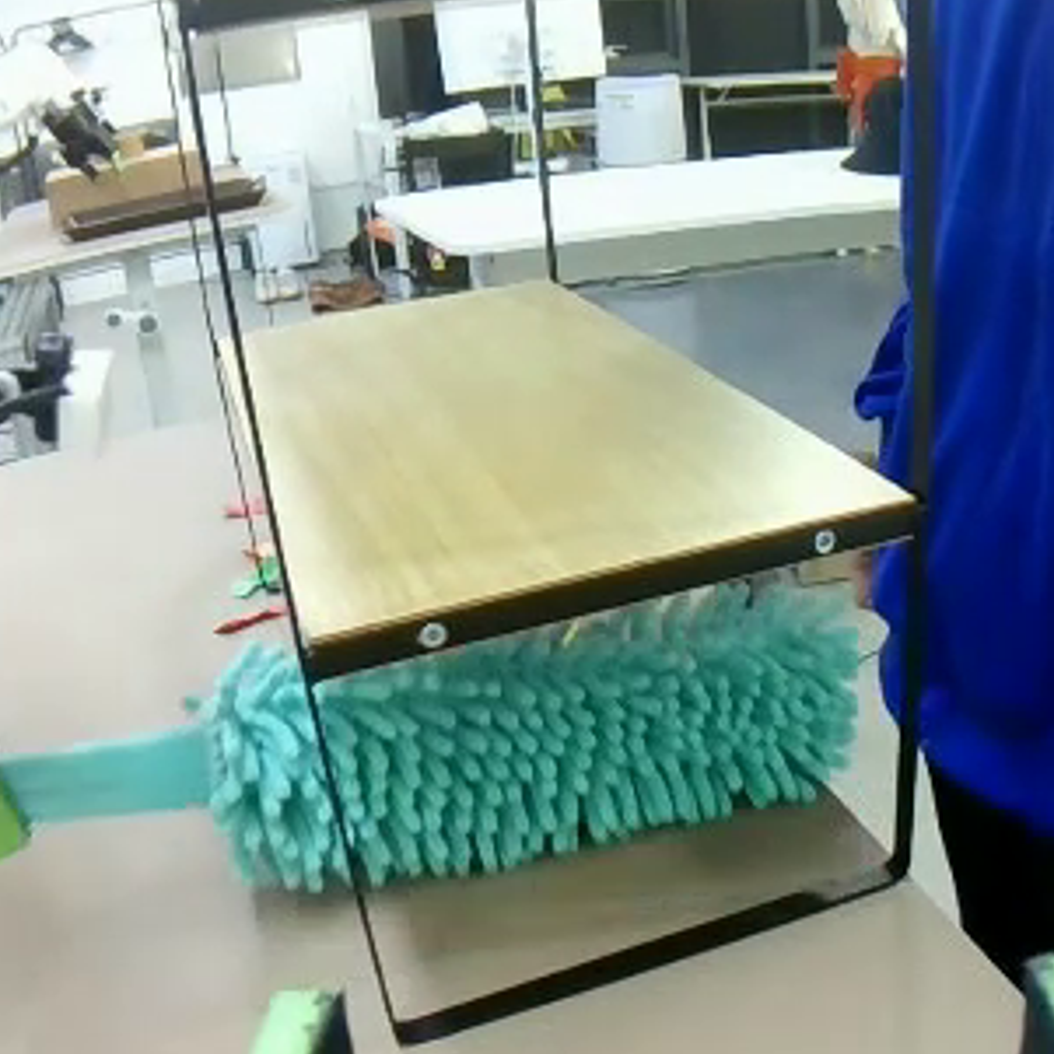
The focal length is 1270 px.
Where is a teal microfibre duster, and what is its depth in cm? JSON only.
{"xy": [498, 754], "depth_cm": 50.1}
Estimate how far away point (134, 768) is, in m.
0.47
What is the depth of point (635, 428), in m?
0.49
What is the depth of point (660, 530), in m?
0.40
